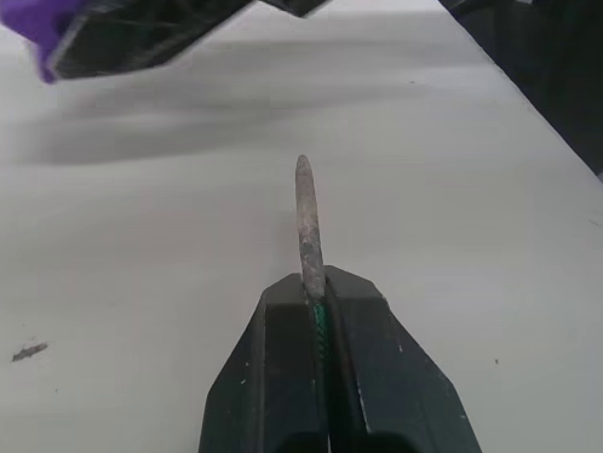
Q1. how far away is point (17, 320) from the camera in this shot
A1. About 11.0 cm from the camera.

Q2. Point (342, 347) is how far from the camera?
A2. Approximately 6.9 cm.

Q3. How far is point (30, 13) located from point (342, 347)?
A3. Best guess: 11.9 cm.

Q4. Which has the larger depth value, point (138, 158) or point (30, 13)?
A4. Looks like point (138, 158).

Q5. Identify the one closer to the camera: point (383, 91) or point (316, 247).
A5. Point (316, 247).

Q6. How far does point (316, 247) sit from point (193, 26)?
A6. approx 7.5 cm

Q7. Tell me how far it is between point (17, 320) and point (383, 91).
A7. The distance is about 15.2 cm.

